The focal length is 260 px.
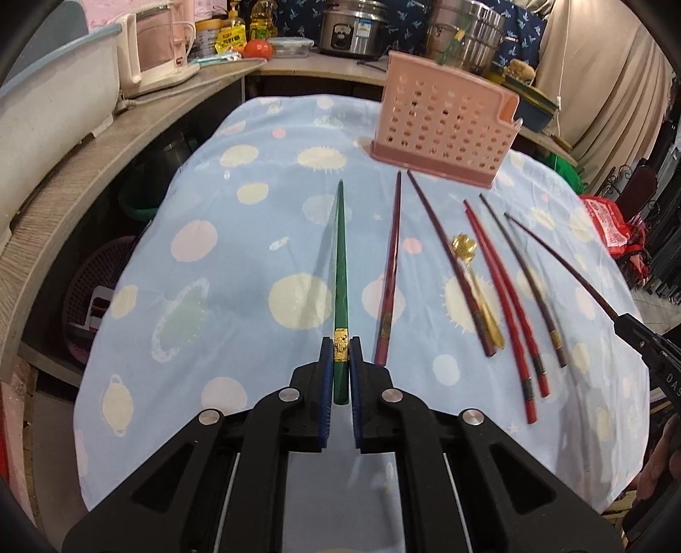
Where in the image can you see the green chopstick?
(341, 273)

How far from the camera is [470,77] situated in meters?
0.201

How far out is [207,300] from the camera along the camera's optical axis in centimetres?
17.8

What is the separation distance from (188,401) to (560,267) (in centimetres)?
41.3

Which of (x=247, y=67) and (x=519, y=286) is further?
(x=247, y=67)

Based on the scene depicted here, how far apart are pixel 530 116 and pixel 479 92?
26.10 inches

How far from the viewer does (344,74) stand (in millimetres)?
525

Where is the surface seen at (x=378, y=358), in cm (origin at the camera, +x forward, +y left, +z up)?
(17.1, -2.6, -5.6)

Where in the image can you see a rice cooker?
(353, 27)

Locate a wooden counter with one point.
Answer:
[85,170]

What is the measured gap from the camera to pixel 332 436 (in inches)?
5.43

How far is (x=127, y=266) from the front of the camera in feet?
0.621

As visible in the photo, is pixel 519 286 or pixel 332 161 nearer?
pixel 519 286

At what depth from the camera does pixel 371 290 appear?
0.674 feet

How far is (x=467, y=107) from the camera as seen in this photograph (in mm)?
234

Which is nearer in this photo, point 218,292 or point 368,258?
point 218,292

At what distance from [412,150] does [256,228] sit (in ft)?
0.719

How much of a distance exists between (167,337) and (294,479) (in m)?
0.129

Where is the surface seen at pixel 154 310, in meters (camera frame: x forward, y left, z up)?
(0.165, 0.145, -0.027)

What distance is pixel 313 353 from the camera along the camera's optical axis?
0.170 meters
